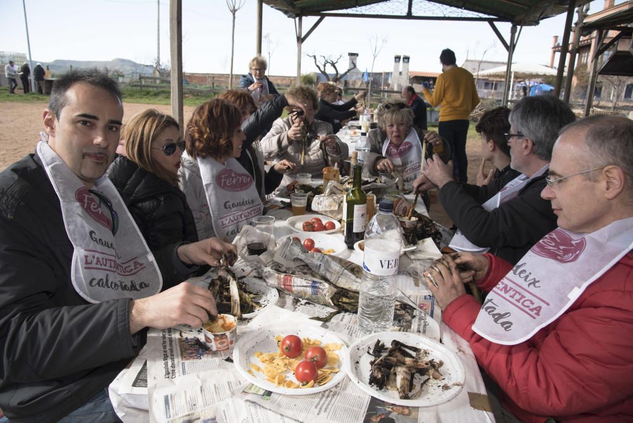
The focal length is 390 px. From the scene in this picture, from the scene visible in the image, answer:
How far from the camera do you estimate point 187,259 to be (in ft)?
6.91

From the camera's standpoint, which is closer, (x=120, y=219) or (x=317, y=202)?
(x=120, y=219)

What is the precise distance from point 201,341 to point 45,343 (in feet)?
1.65

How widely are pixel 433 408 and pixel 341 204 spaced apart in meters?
2.08

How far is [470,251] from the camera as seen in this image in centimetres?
278

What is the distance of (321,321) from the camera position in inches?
64.7

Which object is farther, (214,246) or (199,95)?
(199,95)

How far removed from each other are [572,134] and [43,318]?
2162 millimetres

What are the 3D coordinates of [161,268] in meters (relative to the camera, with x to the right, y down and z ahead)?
(-0.84, 0.31, 2.11)

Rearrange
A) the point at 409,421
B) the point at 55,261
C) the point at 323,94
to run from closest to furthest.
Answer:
the point at 409,421 → the point at 55,261 → the point at 323,94

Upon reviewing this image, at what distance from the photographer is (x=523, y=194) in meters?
2.45

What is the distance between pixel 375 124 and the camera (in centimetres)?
918

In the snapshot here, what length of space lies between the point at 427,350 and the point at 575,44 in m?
11.5

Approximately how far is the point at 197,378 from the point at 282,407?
1.01 feet

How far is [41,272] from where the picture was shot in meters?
1.43

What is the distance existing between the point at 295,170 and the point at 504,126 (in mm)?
2448

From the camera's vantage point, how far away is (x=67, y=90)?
1738 millimetres

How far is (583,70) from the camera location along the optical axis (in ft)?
121

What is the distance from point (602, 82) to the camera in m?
34.4

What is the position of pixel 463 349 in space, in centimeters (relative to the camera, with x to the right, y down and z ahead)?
(57, 54, 152)

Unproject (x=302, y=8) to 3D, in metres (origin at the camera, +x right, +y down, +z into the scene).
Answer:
(-0.42, -5.96, 11.47)

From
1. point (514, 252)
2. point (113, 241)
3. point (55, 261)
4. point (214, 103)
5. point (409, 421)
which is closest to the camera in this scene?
point (409, 421)

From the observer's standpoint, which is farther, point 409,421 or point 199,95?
point 199,95
